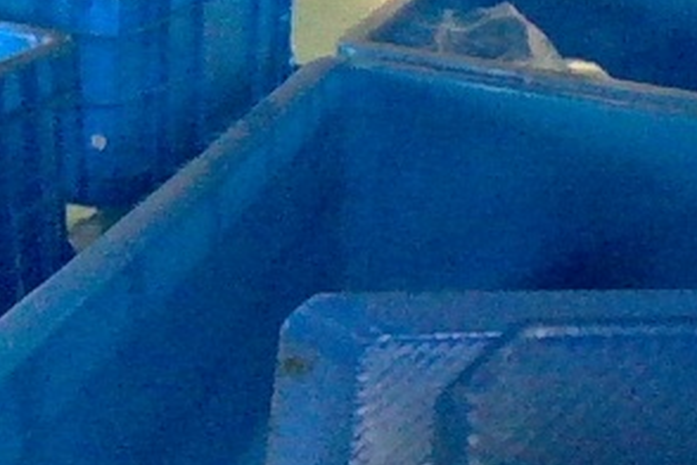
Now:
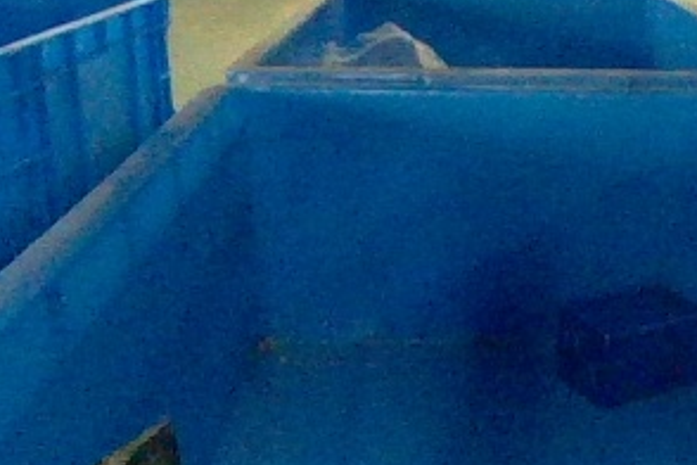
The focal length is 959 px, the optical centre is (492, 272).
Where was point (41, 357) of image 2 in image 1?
[119, 326]
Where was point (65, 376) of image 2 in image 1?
[138, 342]
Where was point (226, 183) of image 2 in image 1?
[320, 156]
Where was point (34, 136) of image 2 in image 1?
[154, 70]
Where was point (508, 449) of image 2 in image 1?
hidden
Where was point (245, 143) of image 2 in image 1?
[345, 116]
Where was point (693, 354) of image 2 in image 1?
out of view
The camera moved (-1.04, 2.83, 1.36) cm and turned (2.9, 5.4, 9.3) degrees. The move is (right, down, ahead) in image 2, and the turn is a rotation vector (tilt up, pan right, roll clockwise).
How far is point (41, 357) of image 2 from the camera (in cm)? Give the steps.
Match in image 1: (119, 326)
Lens distortion: small
With the camera's turn undone = (119, 326) rotated by (-2.9, -5.4, -9.3) degrees = (27, 448)
Disparity in y = 448 − 357 = 91 px
Pixels from centre = 448 − 272 = 176 px
Depth = (focal length × move down − pixels from centre × move ahead) ÷ disparity = (959 × 2.83 − 176 × 1.36) ÷ 91 = (2713.97 − 239.36) ÷ 91 = 2474.61 ÷ 91 = 27.2 cm
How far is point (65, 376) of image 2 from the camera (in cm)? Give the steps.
Match in image 1: (138, 342)
Lens distortion: small
With the camera's turn undone = (138, 342) rotated by (-2.9, -5.4, -9.3) degrees = (50, 461)
Disparity in y = 461 − 376 = 85 px
Pixels from centre = 461 − 272 = 189 px
Depth = (focal length × move down − pixels from centre × move ahead) ÷ disparity = (959 × 2.83 − 189 × 1.36) ÷ 85 = (2713.97 − 257.04) ÷ 85 = 2456.93 ÷ 85 = 28.9 cm
